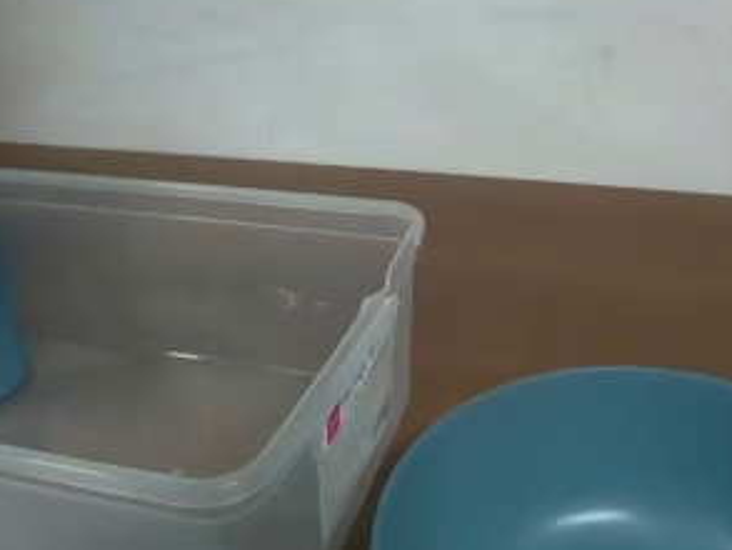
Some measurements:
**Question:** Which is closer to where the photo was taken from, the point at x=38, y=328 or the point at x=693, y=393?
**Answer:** The point at x=693, y=393.

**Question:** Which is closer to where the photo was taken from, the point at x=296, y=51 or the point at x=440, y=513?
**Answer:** The point at x=440, y=513.

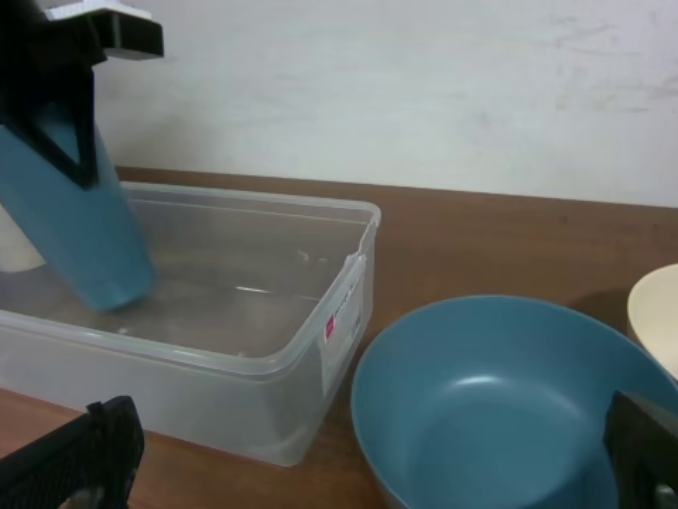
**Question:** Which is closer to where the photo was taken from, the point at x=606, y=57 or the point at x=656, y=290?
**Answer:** The point at x=656, y=290.

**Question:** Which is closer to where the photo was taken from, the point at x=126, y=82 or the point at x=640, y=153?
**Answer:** The point at x=640, y=153.

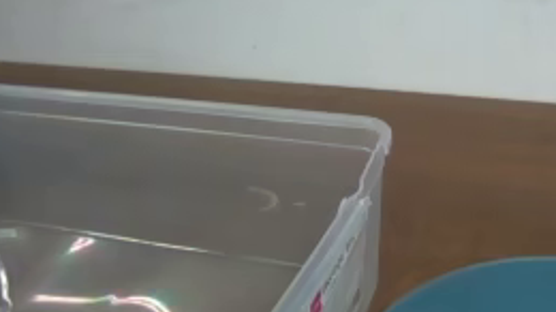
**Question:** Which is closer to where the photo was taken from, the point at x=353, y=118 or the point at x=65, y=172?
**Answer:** The point at x=353, y=118.

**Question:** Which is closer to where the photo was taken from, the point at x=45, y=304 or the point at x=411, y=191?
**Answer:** The point at x=45, y=304.

